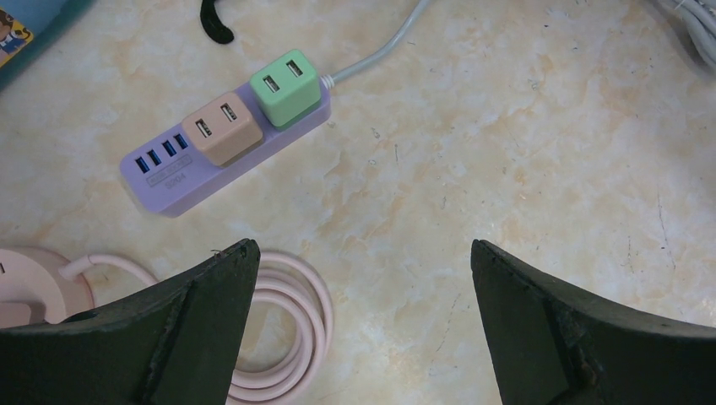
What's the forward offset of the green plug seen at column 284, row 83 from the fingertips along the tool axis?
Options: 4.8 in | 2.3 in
4.8 in
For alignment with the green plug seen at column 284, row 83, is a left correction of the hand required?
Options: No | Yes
Yes
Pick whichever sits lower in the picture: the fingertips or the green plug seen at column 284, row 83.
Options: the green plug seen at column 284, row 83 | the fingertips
the fingertips
